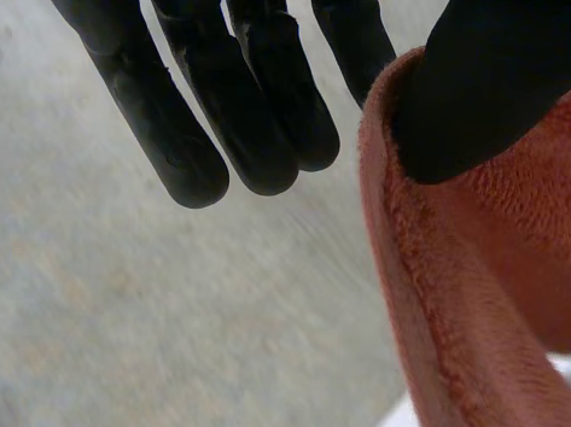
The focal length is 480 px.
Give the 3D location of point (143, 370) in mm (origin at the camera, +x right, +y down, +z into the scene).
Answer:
(-193, 214, 665)

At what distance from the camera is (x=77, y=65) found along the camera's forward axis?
2.343 feet

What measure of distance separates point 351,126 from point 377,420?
1.484 feet

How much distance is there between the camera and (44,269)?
0.669 metres

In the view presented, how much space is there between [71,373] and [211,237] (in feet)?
0.837

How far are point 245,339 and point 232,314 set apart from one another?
0.134 ft

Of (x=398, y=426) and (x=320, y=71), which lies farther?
(x=320, y=71)

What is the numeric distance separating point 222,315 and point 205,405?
0.123m

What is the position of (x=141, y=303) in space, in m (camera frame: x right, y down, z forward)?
(-0.198, 0.125, 0.679)

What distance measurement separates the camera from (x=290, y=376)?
27.14 inches

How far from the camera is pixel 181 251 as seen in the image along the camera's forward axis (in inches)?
27.39

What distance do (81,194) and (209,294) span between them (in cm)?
22.9

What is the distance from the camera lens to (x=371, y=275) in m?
0.731

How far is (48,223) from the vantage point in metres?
0.678

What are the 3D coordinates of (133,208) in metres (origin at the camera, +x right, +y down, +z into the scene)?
(-0.216, -0.008, 0.696)

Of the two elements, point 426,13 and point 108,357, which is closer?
point 108,357

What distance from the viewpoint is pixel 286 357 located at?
693 mm

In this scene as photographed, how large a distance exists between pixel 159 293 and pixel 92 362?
0.402ft

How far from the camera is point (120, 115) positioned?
2.337ft

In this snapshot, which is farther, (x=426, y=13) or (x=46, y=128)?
(x=426, y=13)

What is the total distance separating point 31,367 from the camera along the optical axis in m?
0.650
